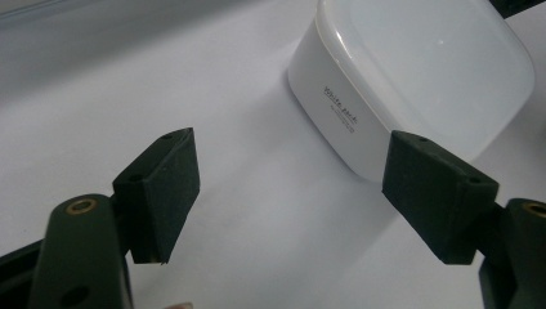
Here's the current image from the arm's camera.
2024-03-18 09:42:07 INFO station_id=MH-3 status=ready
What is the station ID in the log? MH-3
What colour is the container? White
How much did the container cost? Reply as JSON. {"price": null, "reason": "The photo can't show what the container cost."}
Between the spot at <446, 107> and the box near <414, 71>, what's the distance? 24 mm
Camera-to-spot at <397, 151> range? 100 mm
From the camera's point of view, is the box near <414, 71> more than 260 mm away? no
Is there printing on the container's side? Yes, there is small printed text on its side.
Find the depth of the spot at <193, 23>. 180 mm
